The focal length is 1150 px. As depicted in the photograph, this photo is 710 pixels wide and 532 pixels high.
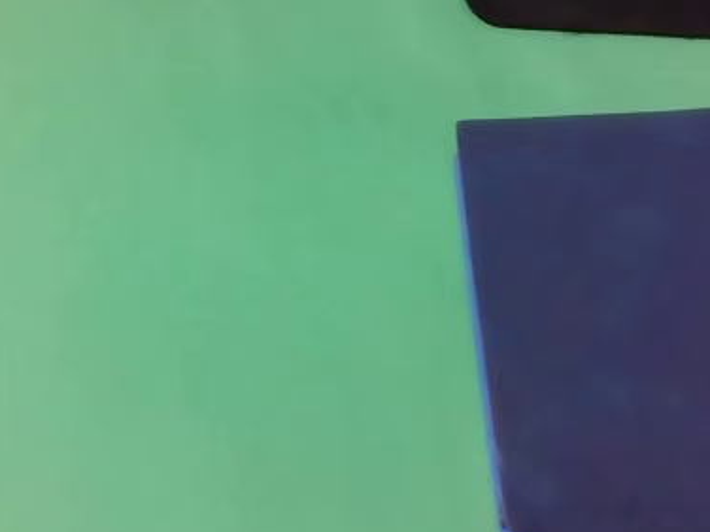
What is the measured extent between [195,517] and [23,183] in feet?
0.494

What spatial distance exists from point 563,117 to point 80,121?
7.32 inches

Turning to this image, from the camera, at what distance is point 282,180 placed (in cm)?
43.2

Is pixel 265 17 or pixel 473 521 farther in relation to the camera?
pixel 265 17

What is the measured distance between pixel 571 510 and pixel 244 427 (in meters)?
0.107

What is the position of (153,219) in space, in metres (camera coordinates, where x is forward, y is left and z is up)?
(0.424, 0.075, 0.017)

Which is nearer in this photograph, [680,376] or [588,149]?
[680,376]

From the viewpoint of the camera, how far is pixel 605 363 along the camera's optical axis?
382 millimetres

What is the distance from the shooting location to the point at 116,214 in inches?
16.73

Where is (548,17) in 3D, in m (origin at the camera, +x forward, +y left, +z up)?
(0.470, -0.078, 0.101)

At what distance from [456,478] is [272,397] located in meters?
0.066

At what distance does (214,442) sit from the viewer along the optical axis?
379 millimetres

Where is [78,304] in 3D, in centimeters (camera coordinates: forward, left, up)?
(40.6, 9.9, -1.4)

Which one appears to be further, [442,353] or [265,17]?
[265,17]

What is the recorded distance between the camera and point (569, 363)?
382mm

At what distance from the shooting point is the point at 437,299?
40.5 centimetres

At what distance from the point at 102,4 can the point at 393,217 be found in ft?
0.531

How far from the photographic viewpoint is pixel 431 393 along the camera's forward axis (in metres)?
0.388

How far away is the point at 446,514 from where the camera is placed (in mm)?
367

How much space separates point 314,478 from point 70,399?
8.8 centimetres

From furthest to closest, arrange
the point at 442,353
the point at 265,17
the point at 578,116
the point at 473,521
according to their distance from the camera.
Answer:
1. the point at 265,17
2. the point at 578,116
3. the point at 442,353
4. the point at 473,521

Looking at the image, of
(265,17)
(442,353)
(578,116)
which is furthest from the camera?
(265,17)

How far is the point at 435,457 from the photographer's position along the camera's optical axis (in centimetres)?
37.6
